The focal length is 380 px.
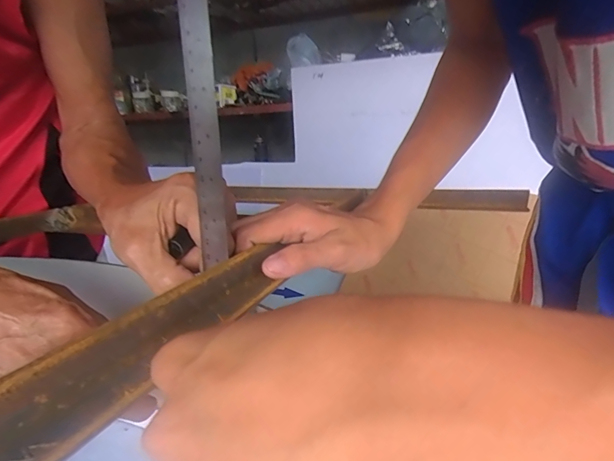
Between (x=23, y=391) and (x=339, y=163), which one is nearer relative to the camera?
(x=23, y=391)

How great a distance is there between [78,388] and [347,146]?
113.6 centimetres

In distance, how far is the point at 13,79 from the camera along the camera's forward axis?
436 millimetres

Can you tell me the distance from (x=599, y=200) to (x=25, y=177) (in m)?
0.632

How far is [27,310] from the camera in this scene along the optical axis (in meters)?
0.224

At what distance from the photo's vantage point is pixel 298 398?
0.099 m

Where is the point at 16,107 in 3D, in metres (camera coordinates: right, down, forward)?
(-0.329, -0.139, 0.465)

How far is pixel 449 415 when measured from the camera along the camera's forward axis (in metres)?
0.077

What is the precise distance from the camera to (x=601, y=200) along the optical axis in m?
0.343

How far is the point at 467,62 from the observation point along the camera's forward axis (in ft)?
1.098

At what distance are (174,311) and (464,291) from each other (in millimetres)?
978

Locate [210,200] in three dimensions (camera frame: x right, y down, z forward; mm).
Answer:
(-58, -18, 239)

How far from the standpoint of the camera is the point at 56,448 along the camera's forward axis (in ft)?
0.402

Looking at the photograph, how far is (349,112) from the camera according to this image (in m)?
1.200

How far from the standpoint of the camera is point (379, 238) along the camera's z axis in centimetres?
29.4

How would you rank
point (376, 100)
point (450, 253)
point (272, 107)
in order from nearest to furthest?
point (450, 253) < point (376, 100) < point (272, 107)

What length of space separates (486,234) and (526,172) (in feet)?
1.893

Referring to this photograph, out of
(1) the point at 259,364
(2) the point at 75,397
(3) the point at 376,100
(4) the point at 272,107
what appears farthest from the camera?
(4) the point at 272,107

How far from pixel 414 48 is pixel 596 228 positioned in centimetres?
122.0

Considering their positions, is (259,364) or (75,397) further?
(75,397)

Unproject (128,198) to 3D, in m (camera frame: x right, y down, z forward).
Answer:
(-0.124, -0.022, 0.279)

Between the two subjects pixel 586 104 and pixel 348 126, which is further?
pixel 348 126
